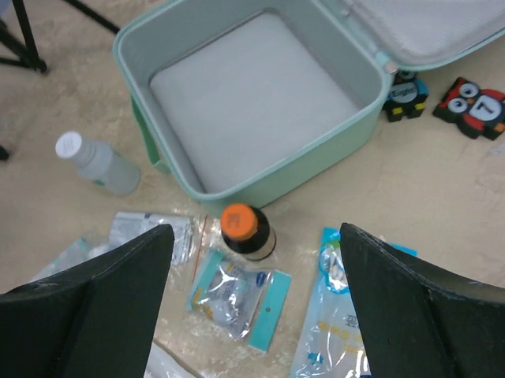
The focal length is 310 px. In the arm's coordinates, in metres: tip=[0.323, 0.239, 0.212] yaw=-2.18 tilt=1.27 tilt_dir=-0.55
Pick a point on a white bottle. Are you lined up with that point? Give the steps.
White bottle: at (99, 163)
Going straight down, the gripper lands at: (291, 278)
Error right in the picture ≈ -0.187 m
Error up in the picture ≈ 0.111 m
Picture right, in the arm's axes = (cos(yaw), sin(yaw)) = (cos(-2.18), sin(-2.18)) = (-0.572, -0.820)
Picture up, in the arm's axes = (-sin(yaw), cos(yaw)) = (0.820, -0.572)
Move = error right · picture right + error up · picture up = -0.187 · (-0.572, -0.820) + 0.111 · (0.820, -0.572) = (0.198, 0.090) m
Target = tip + move = (0.323, 0.239) + (0.198, 0.090) = (0.521, 0.329) m
Distance to move = √(0.198² + 0.090²) = 0.217 m
Lined up (within 0.02 m)? 0.217 ≥ 0.02, so no
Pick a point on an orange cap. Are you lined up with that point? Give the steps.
Orange cap: at (239, 220)
Going straight down, the gripper lands at: (291, 278)
Error right in the picture ≈ -0.031 m
Error up in the picture ≈ 0.034 m
Picture right, in the arm's axes = (cos(yaw), sin(yaw)) = (cos(-2.18), sin(-2.18)) = (-0.572, -0.820)
Picture up, in the arm's axes = (-sin(yaw), cos(yaw)) = (0.820, -0.572)
Move = error right · picture right + error up · picture up = -0.031 · (-0.572, -0.820) + 0.034 · (0.820, -0.572) = (0.046, 0.006) m
Target = tip + move = (0.323, 0.239) + (0.046, 0.006) = (0.369, 0.245) m
Distance to move = √(0.046² + 0.006²) = 0.046 m
Lined up (within 0.02 m)? 0.046 ≥ 0.02, so no
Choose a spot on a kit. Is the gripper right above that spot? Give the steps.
Kit: at (256, 94)
Going straight down, the gripper lands at: (291, 278)
Error right in the picture ≈ -0.032 m
Error up in the picture ≈ 0.224 m
Picture right, in the arm's axes = (cos(yaw), sin(yaw)) = (cos(-2.18), sin(-2.18)) = (-0.572, -0.820)
Picture up, in the arm's axes = (-sin(yaw), cos(yaw)) = (0.820, -0.572)
Move = error right · picture right + error up · picture up = -0.032 · (-0.572, -0.820) + 0.224 · (0.820, -0.572) = (0.202, -0.102) m
Target = tip + move = (0.323, 0.239) + (0.202, -0.102) = (0.525, 0.137) m
Distance to move = √(0.202² + (-0.102)²) = 0.226 m
Lined up (within 0.02 m)? 0.226 ≥ 0.02, so no
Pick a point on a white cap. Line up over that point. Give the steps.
White cap: at (74, 147)
Going straight down, the gripper lands at: (291, 278)
Error right in the picture ≈ -0.195 m
Error up in the picture ≈ 0.114 m
Picture right, in the arm's axes = (cos(yaw), sin(yaw)) = (cos(-2.18), sin(-2.18)) = (-0.572, -0.820)
Picture up, in the arm's axes = (-sin(yaw), cos(yaw)) = (0.820, -0.572)
Move = error right · picture right + error up · picture up = -0.195 · (-0.572, -0.820) + 0.114 · (0.820, -0.572) = (0.205, 0.095) m
Target = tip + move = (0.323, 0.239) + (0.205, 0.095) = (0.528, 0.334) m
Distance to move = √(0.205² + 0.095²) = 0.226 m
Lined up before moving (within 0.02 m)? 0.226 ≥ 0.02, so no
